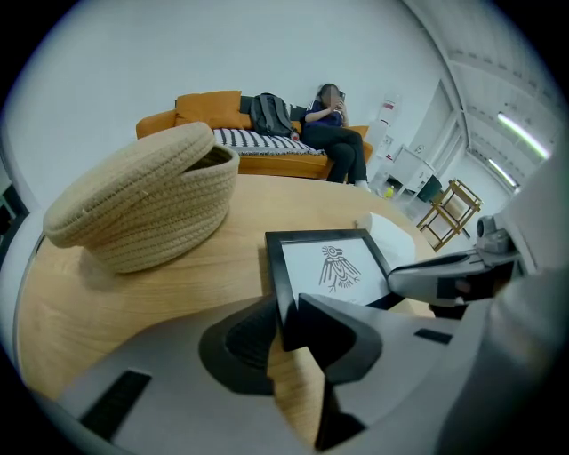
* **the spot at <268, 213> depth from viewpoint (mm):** 202
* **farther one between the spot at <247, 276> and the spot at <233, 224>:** spot at <233, 224>
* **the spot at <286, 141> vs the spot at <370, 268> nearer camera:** spot at <370, 268>
